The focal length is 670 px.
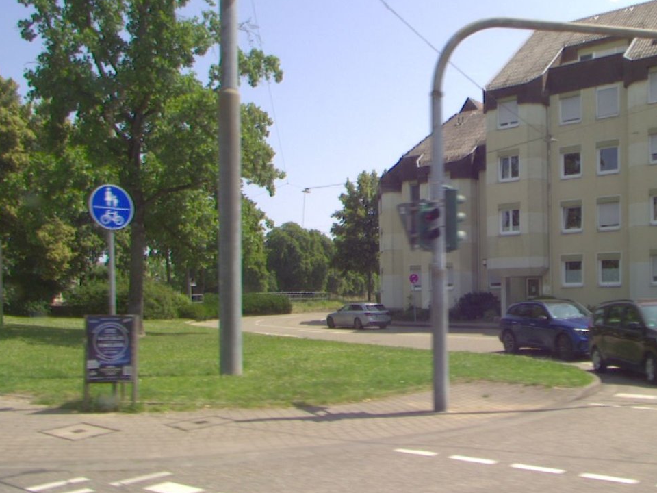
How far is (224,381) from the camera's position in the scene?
38.9 feet

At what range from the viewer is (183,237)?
29288 mm

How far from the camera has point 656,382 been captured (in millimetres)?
11877

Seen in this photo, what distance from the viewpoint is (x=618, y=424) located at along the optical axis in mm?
8007

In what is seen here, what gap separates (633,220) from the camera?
30.1 metres

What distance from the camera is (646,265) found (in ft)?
96.2

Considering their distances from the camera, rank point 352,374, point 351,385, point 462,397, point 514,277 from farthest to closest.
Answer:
1. point 514,277
2. point 352,374
3. point 351,385
4. point 462,397

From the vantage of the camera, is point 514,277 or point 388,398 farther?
point 514,277

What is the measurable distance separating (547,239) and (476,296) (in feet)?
19.2

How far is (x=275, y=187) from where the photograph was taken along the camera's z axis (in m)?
66.7

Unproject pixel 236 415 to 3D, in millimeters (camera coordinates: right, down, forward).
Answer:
(-1209, 2197, 9255)

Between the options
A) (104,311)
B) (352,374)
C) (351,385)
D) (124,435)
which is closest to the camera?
(124,435)

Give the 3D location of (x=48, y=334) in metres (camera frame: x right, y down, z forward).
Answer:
(-9.60, 3.04, 25.50)

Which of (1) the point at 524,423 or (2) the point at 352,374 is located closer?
(1) the point at 524,423

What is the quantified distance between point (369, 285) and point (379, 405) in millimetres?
61193

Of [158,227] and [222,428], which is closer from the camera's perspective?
[222,428]

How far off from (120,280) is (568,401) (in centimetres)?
4017

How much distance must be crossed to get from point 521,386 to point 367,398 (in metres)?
2.93

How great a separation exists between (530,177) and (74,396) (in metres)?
28.0

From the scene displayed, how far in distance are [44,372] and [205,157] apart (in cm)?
1104

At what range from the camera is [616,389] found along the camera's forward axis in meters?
11.8

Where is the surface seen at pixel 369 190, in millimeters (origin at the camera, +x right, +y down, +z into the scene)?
(4443, -5496, 70163)

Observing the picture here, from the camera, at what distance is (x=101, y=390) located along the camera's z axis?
34.5 feet
